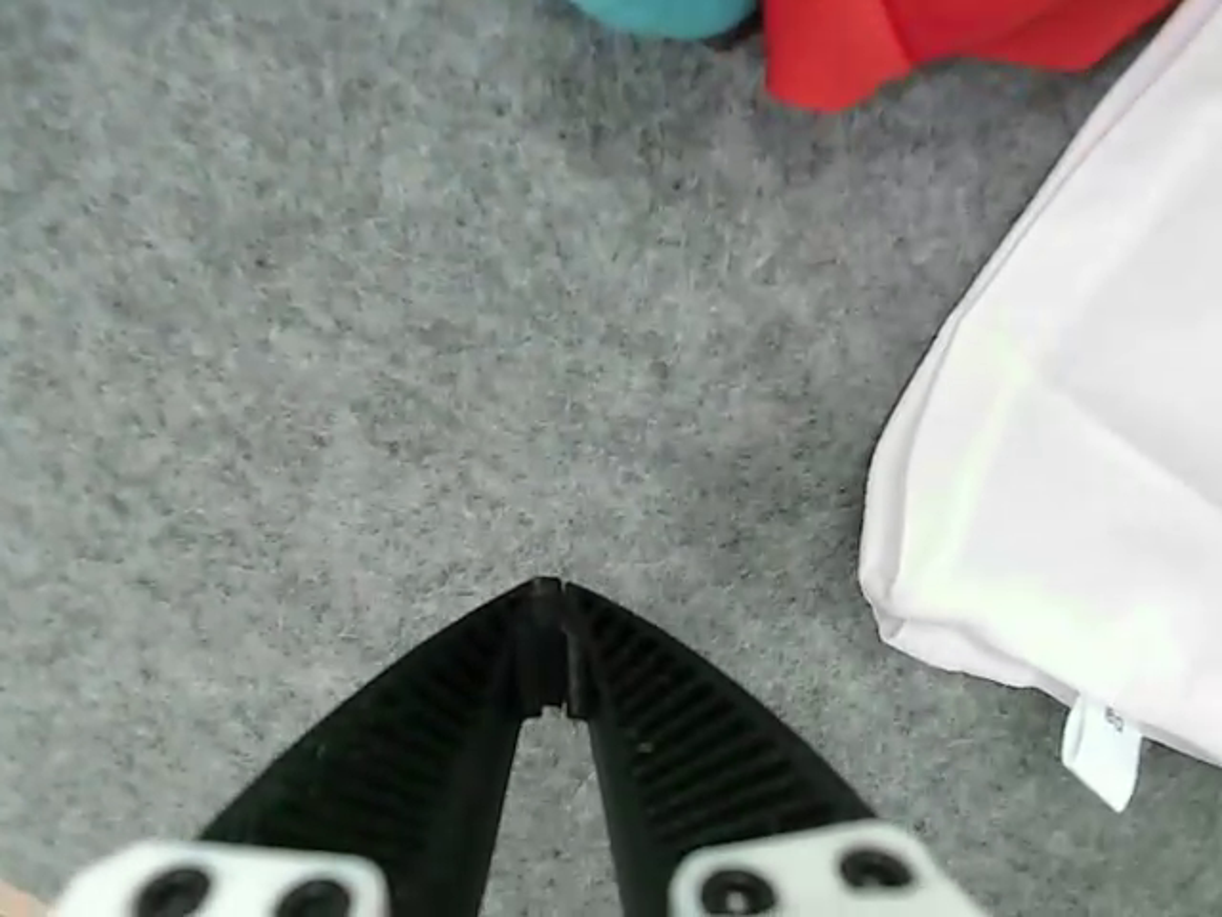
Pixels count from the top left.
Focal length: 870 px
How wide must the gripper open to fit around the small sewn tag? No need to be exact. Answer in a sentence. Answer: The small sewn tag measures 17 mm across.
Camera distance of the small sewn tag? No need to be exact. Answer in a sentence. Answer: The distance from the camera to the small sewn tag is 155 mm.
